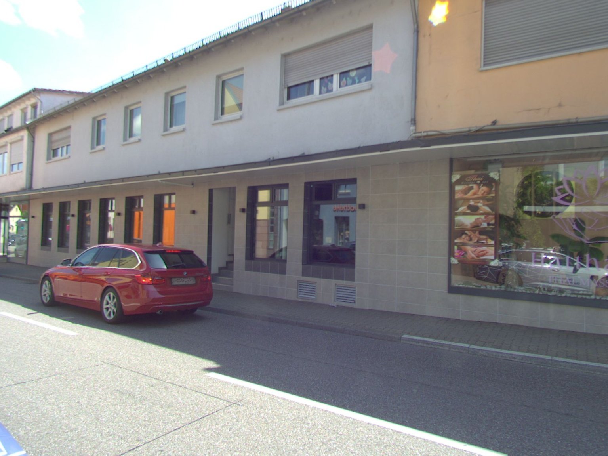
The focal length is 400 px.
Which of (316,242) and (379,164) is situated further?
(316,242)

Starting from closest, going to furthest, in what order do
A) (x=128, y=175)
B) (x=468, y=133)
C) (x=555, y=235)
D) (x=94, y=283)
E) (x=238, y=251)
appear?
(x=468, y=133) → (x=555, y=235) → (x=94, y=283) → (x=238, y=251) → (x=128, y=175)

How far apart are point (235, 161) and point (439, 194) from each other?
5.62 meters

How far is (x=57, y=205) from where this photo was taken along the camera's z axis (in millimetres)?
17584

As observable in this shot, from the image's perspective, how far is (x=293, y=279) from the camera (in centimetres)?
932

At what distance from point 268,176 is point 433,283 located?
4757 millimetres

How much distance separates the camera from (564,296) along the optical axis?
20.8ft

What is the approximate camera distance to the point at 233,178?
34.5ft

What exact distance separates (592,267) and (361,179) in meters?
4.22

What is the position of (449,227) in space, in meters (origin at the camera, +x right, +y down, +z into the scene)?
(2.68, -0.02, 7.31)

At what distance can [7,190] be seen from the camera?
2095cm

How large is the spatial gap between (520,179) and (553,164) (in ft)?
2.14

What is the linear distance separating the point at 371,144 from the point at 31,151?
19559 millimetres

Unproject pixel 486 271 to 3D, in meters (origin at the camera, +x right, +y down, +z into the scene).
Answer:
(3.37, 0.78, 7.34)

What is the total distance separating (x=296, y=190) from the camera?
943 centimetres

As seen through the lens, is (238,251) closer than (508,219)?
No

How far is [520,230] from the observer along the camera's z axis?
24.0ft

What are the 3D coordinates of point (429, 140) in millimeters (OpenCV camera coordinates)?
(2011, -1367, 6345)

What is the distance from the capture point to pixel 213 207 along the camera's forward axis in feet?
37.6

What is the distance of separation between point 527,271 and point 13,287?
14.1 m

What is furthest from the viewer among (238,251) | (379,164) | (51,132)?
(51,132)

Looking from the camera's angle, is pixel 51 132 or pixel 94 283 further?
pixel 51 132

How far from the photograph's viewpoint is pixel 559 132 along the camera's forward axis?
553 cm
